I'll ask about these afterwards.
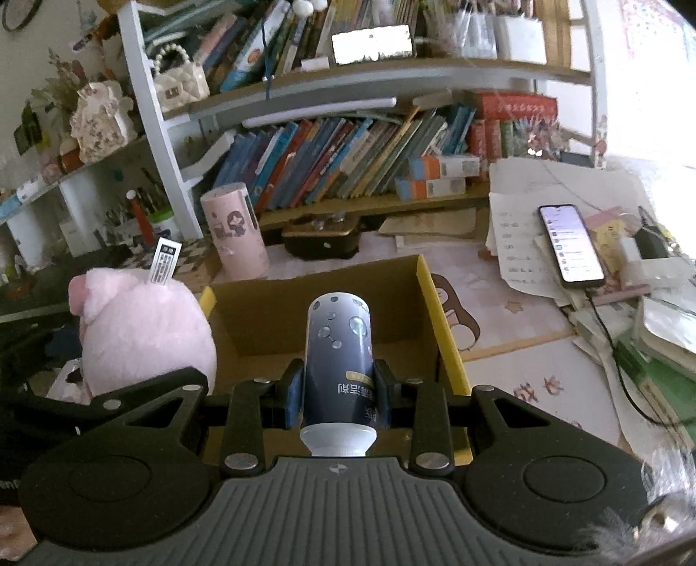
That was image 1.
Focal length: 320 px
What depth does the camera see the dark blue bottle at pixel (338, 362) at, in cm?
around 12.6 centimeters
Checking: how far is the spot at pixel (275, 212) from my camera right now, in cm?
around 71.4 centimeters
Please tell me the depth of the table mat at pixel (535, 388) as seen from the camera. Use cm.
around 29.1 centimeters
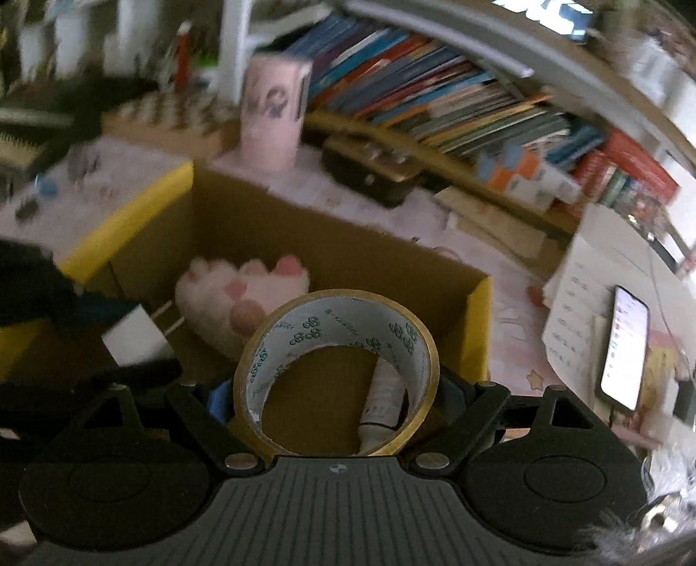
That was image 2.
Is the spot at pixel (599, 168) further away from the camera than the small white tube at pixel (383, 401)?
yes
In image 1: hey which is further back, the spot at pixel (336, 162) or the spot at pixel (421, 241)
the spot at pixel (336, 162)
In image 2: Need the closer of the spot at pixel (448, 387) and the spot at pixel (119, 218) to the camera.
the spot at pixel (448, 387)
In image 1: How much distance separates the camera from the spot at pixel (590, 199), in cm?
around 41.3 centimeters
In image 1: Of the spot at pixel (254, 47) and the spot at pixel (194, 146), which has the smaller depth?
the spot at pixel (254, 47)
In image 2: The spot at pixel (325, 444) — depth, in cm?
around 21.4 centimeters
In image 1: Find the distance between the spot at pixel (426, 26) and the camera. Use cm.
around 46.5 centimeters
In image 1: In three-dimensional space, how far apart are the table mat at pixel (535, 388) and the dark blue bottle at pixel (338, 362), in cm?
around 28.1 centimeters
